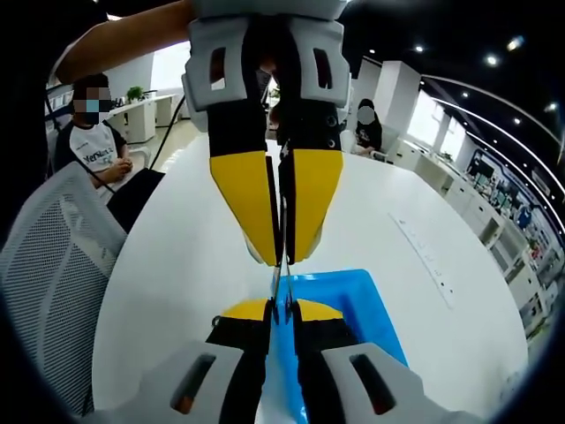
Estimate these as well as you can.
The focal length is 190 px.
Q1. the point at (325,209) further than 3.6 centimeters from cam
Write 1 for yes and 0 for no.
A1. 1

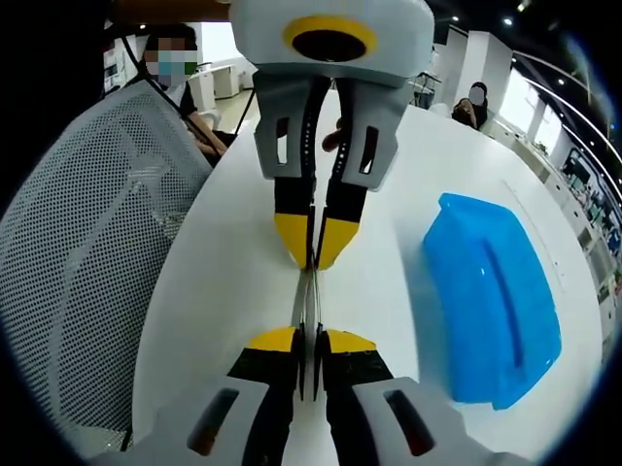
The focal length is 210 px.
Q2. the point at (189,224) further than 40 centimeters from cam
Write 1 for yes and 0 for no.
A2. 0

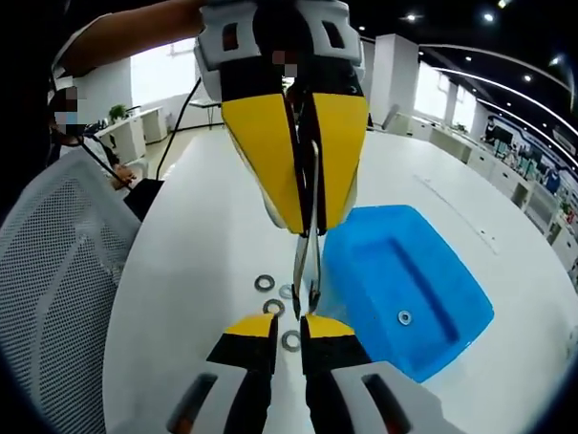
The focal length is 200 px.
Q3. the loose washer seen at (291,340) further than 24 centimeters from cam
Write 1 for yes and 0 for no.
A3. 0

